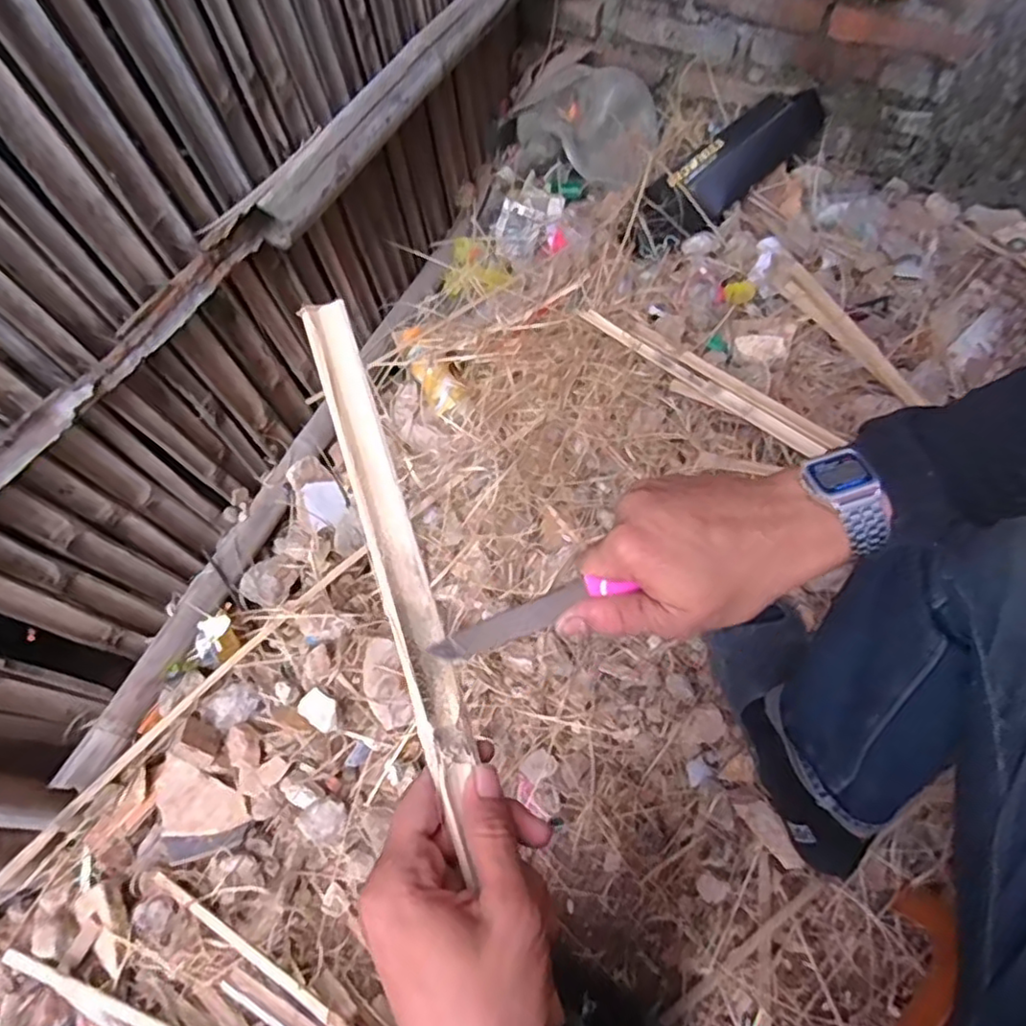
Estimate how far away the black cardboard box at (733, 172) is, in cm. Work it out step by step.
Edges: (646, 223), (816, 90)
True size ~ 36.5 cm
Size in the image = sqrt((816 - 646)**2 + (223 - 90)**2) = 216 px
Focal length ~ 630 px
Distance from the camera = focal length * true size / size in the image = 630 * 36.5 / 216 = 106.5 cm
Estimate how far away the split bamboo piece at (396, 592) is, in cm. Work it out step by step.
Edges: (315, 306), (474, 881)
True size ~ 31.3 cm
Size in the image = sqrt((474 - 315)**2 + (881 - 306)**2) = 597 px
Distance from the camera = focal length * true size / size in the image = 630 * 31.3 / 597 = 33.0 cm
